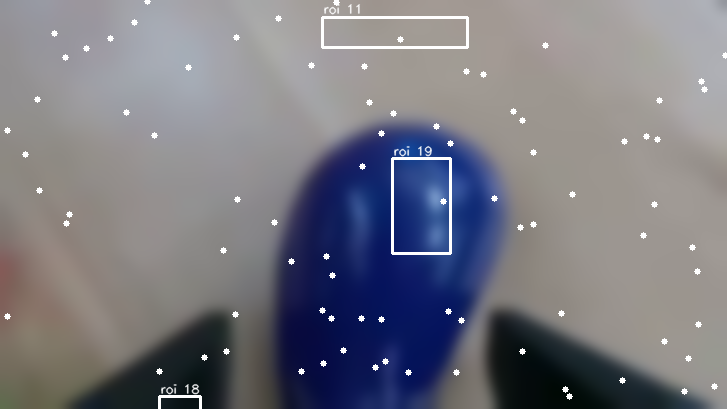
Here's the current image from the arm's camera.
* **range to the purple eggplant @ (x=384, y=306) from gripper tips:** 0.019 m.
